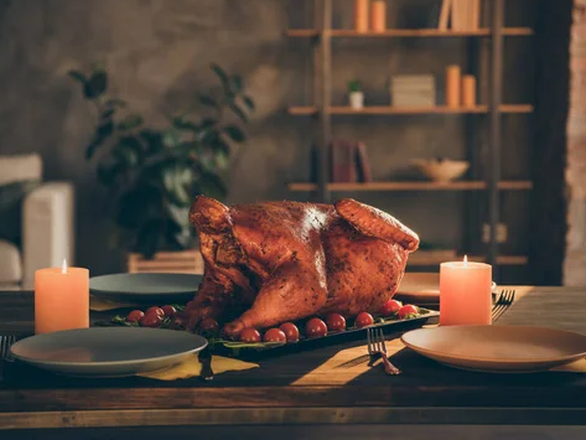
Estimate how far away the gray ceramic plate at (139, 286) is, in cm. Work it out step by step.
Endpoints: (89, 288), (198, 288)
Actual size: about 21.2 cm
Size in the image = 198 - 89 = 109 px
Focal length: about 1010 px
Distance from the camera = focal length * actual size / size in the image = 1010 * 21.2 / 109 = 196.4 cm
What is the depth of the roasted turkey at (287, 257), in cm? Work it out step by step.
Endpoints: (198, 243), (418, 247)
Actual size: about 35.8 cm
Size in the image = sqrt((418 - 198)^2 + (247 - 243)^2) = 220 px
Distance from the camera = focal length * actual size / size in the image = 1010 * 35.8 / 220 = 164.4 cm
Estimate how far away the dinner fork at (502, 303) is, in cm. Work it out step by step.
Endpoints: (513, 289), (492, 321)
Actual size: about 7.3 cm
Size in the image = sqrt((513 - 492)^2 + (321 - 289)^2) = 38 px
Distance from the camera = focal length * actual size / size in the image = 1010 * 7.3 / 38 = 194.0 cm
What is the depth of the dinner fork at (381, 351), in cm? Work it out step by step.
Endpoints: (369, 328), (390, 375)
Actual size: about 7.7 cm
Size in the image = sqrt((390 - 369)^2 + (375 - 328)^2) = 51 px
Distance from the camera = focal length * actual size / size in the image = 1010 * 7.7 / 51 = 152.5 cm
